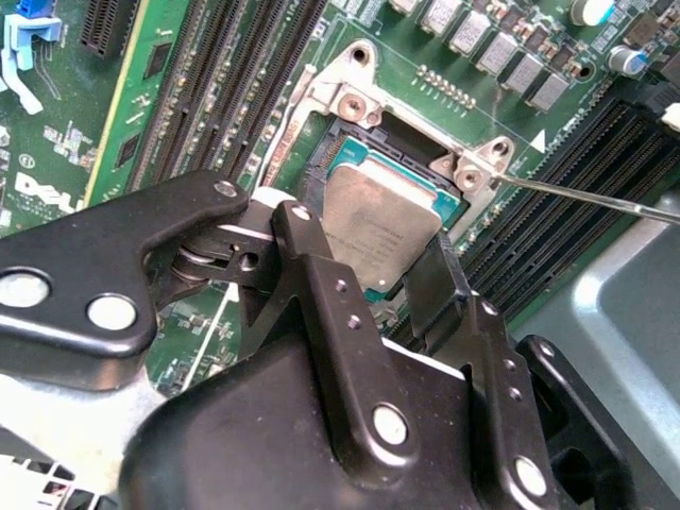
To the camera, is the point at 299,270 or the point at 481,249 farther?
the point at 481,249

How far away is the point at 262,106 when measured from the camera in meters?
0.13

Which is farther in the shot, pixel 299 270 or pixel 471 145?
pixel 471 145

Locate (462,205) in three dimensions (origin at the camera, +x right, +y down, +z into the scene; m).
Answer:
(0.045, -0.017, 0.152)

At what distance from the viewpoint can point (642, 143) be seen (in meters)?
0.14

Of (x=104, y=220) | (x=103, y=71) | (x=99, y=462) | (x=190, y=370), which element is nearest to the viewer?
(x=99, y=462)

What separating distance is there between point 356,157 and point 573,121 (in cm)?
7.2

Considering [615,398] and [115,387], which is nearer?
[115,387]

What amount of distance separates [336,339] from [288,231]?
0.121ft

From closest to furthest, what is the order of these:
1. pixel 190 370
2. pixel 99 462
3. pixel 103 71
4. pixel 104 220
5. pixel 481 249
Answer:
pixel 99 462 < pixel 104 220 < pixel 103 71 < pixel 481 249 < pixel 190 370

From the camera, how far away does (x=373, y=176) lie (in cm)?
13.5

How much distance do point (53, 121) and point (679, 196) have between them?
0.22m

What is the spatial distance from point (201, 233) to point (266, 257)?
17mm

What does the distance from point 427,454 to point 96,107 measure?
140 mm

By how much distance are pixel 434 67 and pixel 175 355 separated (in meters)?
0.16

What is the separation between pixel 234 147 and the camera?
0.14 m

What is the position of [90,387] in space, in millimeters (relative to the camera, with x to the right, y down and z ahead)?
(-36, 19, 60)

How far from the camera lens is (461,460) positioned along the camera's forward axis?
0.237 ft

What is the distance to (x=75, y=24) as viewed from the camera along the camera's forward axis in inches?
4.80

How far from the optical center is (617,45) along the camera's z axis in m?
0.12

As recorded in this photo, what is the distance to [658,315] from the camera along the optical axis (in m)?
0.14

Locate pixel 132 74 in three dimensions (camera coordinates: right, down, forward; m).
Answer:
(-0.050, -0.043, 0.102)

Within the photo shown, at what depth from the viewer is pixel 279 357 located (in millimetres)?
71
